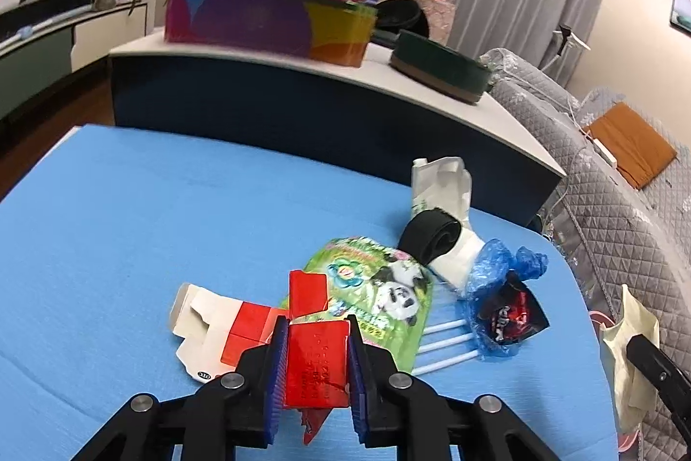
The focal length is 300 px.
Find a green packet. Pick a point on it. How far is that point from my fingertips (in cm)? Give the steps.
Where the fingertips would meet: at (317, 327), depth ~ 13.1 cm
Green packet: at (375, 281), depth ~ 21.2 cm
Forward = object depth - fingertip depth = 21.2 - 13.1 = 8.1 cm
Right of the fingertips ~ 4.2 cm
Down from the fingertips ~ -1.1 cm
Distance = sqrt(forward**2 + right**2 + down**2) = sqrt(8.1**2 + 4.2**2 + (-1.1)**2) = 9.2 cm
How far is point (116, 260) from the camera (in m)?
0.185
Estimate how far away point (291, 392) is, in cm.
10.4
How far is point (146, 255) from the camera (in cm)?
19.5
